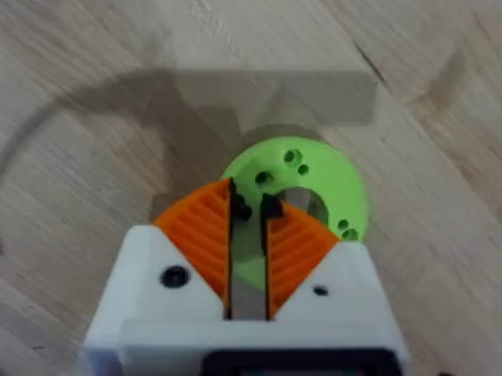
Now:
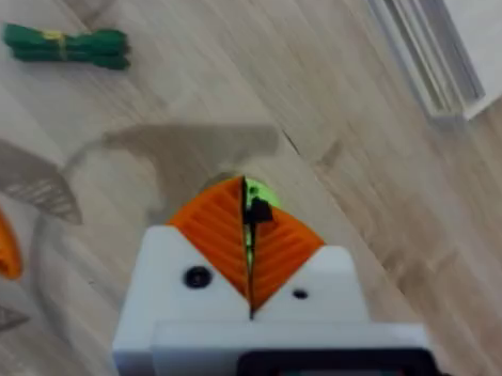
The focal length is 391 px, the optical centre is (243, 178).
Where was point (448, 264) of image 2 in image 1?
out of view
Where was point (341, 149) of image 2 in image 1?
[462, 68]
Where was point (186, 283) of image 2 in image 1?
on the gripper
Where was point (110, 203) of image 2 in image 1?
[53, 210]
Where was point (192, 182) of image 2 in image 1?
[196, 156]
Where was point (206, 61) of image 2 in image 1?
out of view
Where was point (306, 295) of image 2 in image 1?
on the gripper
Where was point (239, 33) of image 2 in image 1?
out of view
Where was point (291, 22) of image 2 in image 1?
out of view
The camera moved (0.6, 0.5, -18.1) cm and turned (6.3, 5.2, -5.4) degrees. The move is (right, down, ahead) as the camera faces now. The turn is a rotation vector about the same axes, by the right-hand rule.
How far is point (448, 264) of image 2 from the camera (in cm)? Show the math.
In image 1: out of view, so can't triangulate
Estimated depth ≈ 48.2 cm
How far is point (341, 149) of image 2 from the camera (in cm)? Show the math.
In image 1: (462, 68)
Lens distortion: small
Corrected for the turn = (462, 68) rotated by (-6.3, -5.2, 5.4) degrees = (420, 135)
Parallax in x = 420 - 341 = 79 px
Pixels from centre = 420 - 243 = 177 px
Depth = (focal length × move right - pixels from centre × move ahead) / parallax = (391 × 0.6 - 177 × (-18.1)) / 79 = (234.6 - (-3203.7)) / 79 = 3438.3 / 79 = 43.5 cm
